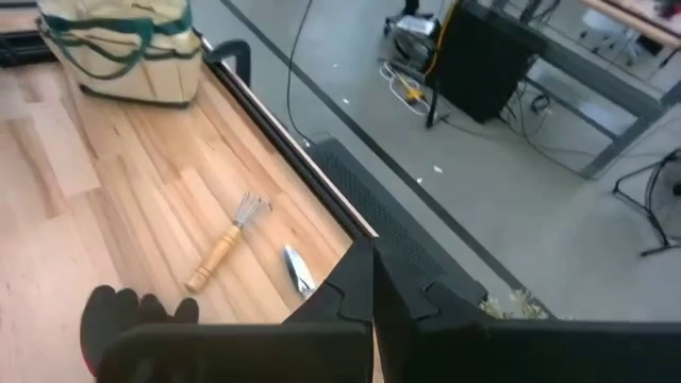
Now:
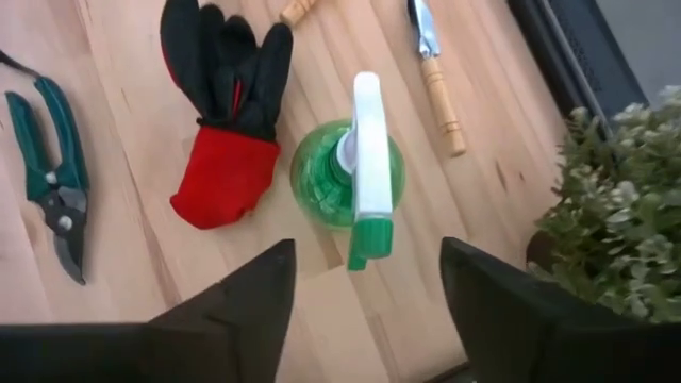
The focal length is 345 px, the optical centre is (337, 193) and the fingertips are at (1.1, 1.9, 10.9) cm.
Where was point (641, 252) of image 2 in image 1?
out of view
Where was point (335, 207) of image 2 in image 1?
out of view
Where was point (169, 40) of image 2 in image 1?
[89, 332]
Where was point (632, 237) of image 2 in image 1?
out of view
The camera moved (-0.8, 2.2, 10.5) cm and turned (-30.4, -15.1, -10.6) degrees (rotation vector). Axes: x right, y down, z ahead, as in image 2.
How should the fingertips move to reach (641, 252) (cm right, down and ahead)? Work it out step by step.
Match in image 1: out of view, so can't triangulate
Estimated depth: about 15.6 cm
Right of the camera: about 13.9 cm
Down from the camera: about 2.7 cm
From the fingertips = (right, down, depth) - fingertips = (13.9, 2.7, 15.6) - (1.1, 1.9, 10.9) = (12.8, 0.8, 4.7) cm
Would the fingertips close on that exact spot? no
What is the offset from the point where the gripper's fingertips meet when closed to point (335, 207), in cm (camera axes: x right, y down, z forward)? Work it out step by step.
Match in image 1: out of view, so can't triangulate
Estimated depth: about 23.3 cm
Right of the camera = (x - centre x) * depth / focal length = (335 - 337) * 23.3 / 345 = -0.1 cm
Down from the camera = (y - centre y) * depth / focal length = (207 - 193) * 23.3 / 345 = 0.9 cm
From the fingertips = (right, down, depth) - fingertips = (-0.1, 0.9, 23.3) - (1.1, 1.9, 10.9) = (-1.2, -1.0, 12.4) cm
Would the fingertips close on that exact spot? no
